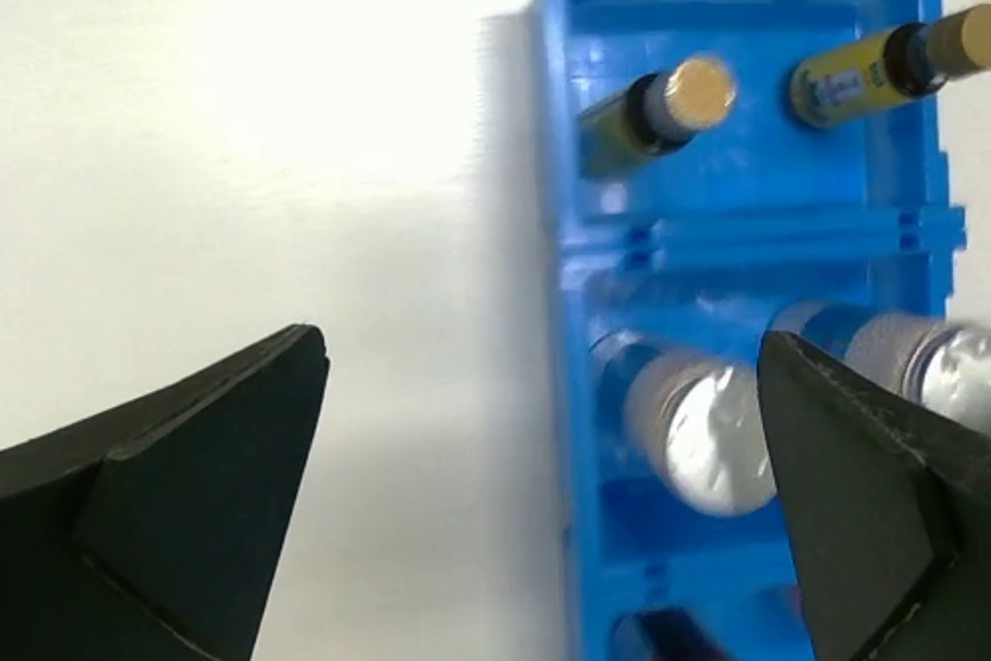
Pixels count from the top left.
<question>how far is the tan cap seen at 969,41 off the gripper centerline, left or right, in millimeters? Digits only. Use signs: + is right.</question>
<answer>+175</answer>
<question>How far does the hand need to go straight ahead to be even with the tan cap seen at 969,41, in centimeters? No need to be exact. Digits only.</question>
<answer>20</answer>
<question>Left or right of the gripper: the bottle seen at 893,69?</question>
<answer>right</answer>
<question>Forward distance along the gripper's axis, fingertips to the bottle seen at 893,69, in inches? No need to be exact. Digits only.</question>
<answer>9</answer>
